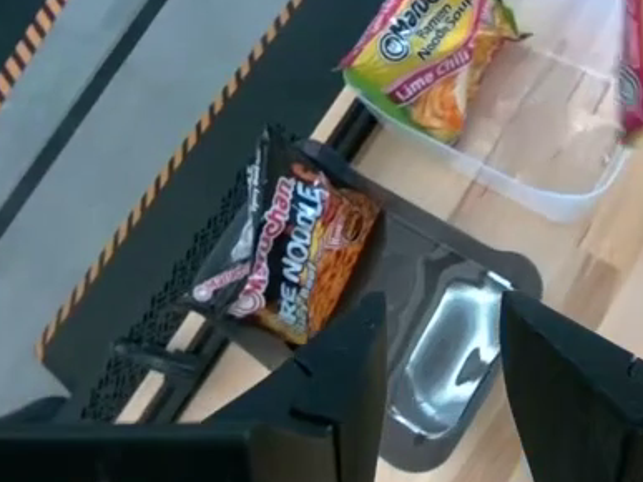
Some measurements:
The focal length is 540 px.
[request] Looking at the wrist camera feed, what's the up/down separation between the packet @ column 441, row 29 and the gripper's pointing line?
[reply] Up: 5 cm
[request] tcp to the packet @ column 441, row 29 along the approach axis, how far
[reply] Roughly 29 cm
